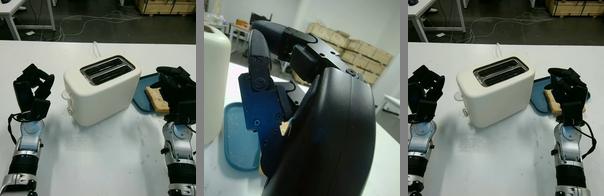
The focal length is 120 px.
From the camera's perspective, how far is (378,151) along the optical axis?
1.296 ft

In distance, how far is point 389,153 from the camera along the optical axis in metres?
0.412

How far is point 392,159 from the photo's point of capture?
1.275ft

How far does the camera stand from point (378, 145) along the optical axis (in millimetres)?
422
